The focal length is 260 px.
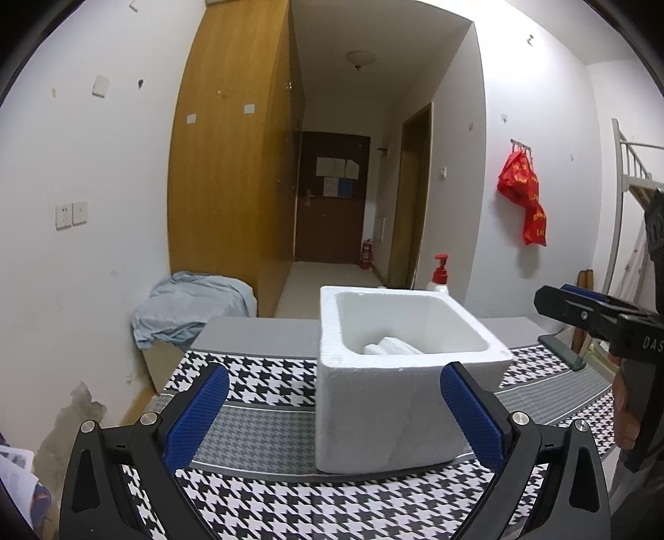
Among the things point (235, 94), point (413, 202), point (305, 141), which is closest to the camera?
point (235, 94)

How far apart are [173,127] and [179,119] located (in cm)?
6.0

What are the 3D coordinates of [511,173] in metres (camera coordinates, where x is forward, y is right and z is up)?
(1.114, 1.033, 0.674)

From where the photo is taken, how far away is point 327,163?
11.554 ft

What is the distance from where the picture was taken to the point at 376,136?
340.1 cm

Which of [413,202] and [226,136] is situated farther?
[413,202]

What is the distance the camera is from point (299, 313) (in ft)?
7.585

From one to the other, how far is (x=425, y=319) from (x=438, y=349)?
0.158 ft

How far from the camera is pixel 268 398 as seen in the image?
345 mm

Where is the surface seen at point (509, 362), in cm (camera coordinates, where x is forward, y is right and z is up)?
(18.8, 16.2, -6.7)

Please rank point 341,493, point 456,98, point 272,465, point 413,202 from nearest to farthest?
point 341,493, point 272,465, point 456,98, point 413,202

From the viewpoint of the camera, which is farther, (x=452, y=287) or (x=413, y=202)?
(x=413, y=202)

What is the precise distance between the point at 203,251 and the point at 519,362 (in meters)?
1.543

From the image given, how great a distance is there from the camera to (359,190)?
3.696 m

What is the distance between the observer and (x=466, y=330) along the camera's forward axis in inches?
10.03

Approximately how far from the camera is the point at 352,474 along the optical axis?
0.233m

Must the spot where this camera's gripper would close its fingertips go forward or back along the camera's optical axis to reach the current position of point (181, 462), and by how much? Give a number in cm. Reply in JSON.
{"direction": "back", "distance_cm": 7.1}

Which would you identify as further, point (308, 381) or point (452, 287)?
point (452, 287)

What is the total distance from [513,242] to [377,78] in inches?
95.21

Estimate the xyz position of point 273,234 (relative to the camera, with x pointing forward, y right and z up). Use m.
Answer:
(1.928, -0.475, 0.429)

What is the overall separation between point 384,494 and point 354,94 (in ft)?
13.051

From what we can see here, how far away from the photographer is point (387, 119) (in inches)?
120.92

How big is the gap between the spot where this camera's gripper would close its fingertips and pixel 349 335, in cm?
21.7

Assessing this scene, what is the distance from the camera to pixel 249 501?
0.186 metres

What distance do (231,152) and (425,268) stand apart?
1.712 metres

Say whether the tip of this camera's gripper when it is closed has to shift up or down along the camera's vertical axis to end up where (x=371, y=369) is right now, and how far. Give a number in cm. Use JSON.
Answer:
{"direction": "down", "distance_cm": 2.3}

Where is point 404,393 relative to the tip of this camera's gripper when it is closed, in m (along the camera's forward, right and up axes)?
(0.056, 0.056, -0.048)
